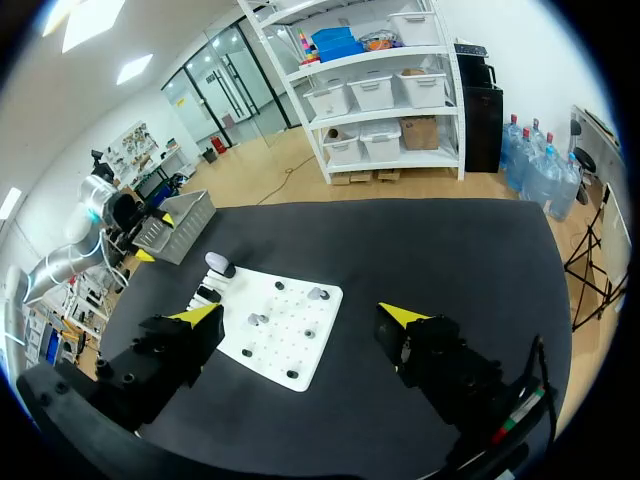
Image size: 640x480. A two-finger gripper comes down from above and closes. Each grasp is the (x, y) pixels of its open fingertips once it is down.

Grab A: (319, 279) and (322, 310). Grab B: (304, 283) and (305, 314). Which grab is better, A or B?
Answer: A

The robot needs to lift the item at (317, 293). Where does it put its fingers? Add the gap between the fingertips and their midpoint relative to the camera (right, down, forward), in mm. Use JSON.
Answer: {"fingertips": [[317, 305], [318, 284]], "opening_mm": 35, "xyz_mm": [16, 88, 296]}

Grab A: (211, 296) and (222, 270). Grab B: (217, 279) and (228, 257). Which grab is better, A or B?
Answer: B

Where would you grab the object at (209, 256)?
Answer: [[216, 278], [228, 257]]

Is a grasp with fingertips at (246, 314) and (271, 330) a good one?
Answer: Yes

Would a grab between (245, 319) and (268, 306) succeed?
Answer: No

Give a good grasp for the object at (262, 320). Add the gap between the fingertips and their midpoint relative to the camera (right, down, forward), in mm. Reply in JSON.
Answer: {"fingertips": [[252, 332], [267, 309]], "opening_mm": 43, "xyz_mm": [-71, 133, 297]}

